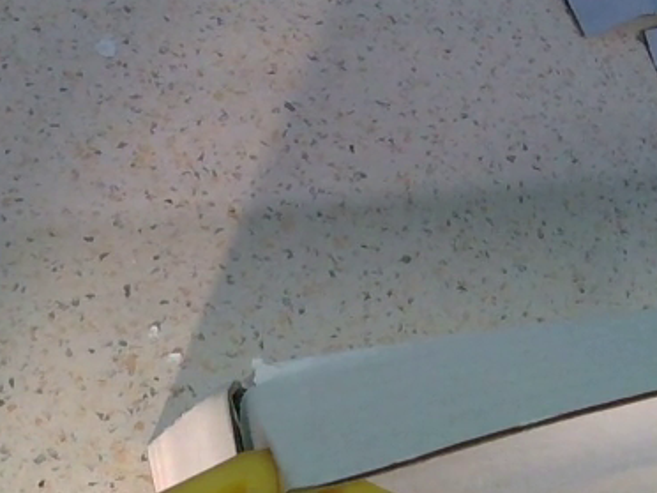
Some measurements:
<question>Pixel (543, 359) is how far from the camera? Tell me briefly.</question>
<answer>The estimated depth of pixel (543, 359) from the camera is 114 millimetres.</answer>
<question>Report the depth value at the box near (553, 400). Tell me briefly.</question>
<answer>Relative to the camera, the box near (553, 400) sits at a depth of 106 millimetres.</answer>
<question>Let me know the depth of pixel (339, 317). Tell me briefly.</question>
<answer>The depth of pixel (339, 317) is 248 millimetres.</answer>
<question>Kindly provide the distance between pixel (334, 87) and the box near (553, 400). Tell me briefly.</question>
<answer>Straight-line distance, pixel (334, 87) to the box near (553, 400): 197 millimetres.</answer>
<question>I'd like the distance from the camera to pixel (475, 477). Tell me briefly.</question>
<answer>Pixel (475, 477) is at a depth of 103 millimetres.</answer>
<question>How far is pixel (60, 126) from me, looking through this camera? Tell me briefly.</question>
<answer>Seen from the camera, pixel (60, 126) lies at a depth of 236 millimetres.</answer>
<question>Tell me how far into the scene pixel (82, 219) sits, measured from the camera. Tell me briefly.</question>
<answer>Pixel (82, 219) is at a depth of 228 millimetres.</answer>
